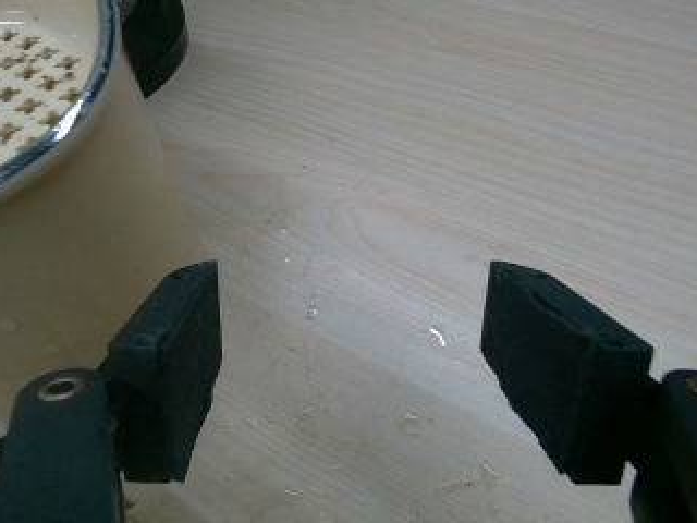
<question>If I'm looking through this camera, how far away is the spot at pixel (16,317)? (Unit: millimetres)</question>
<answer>around 102 millimetres</answer>
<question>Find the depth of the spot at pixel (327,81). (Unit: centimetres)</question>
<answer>around 30.8 centimetres</answer>
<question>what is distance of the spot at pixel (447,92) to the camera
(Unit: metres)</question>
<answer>around 0.299 metres</answer>
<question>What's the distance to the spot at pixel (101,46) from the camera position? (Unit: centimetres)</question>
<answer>around 10.1 centimetres</answer>
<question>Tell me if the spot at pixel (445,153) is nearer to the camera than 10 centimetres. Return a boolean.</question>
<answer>false</answer>
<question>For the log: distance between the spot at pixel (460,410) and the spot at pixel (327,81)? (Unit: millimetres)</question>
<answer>around 220 millimetres</answer>
